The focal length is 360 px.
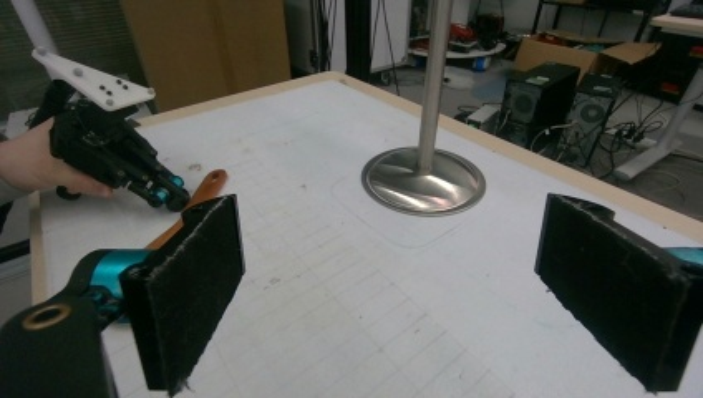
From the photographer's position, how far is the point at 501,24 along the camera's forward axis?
3172 mm

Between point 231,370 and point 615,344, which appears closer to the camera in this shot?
point 615,344

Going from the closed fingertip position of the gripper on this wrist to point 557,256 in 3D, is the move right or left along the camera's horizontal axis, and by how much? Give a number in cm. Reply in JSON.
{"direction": "right", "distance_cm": 4.2}

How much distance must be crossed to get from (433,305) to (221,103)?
556 millimetres

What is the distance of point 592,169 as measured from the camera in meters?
1.627

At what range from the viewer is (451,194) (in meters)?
0.402

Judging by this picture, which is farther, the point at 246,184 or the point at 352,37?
the point at 352,37

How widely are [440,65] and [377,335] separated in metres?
0.261

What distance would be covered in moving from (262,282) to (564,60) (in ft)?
8.847

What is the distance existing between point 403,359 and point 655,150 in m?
1.919

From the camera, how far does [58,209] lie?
41.4 cm

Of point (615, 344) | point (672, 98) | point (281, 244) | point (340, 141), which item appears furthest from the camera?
point (672, 98)

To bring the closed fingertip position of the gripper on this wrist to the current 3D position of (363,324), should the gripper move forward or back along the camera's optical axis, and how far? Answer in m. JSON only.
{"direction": "forward", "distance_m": 0.166}

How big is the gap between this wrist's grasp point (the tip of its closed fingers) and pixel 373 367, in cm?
17.6

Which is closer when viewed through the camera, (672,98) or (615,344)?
(615,344)

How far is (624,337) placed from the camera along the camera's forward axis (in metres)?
0.069

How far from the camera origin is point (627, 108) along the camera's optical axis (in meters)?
2.134

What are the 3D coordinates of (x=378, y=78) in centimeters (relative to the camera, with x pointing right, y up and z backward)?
(20.4, 87.6, -263.8)

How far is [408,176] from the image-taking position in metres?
0.432

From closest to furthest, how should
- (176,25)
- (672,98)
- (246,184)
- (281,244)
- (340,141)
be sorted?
(281,244)
(246,184)
(340,141)
(176,25)
(672,98)

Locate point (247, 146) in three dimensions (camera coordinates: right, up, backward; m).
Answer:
(-0.151, 0.076, -0.528)

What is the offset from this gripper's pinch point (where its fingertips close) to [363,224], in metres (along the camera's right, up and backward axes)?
(0.005, -0.021, -0.263)

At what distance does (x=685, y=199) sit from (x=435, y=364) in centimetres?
174.2

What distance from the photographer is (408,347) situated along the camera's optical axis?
0.261m

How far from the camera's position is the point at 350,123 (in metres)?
0.581

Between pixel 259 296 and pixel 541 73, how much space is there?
1828 mm

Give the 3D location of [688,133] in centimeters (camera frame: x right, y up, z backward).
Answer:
(178.7, 34.4, -189.5)
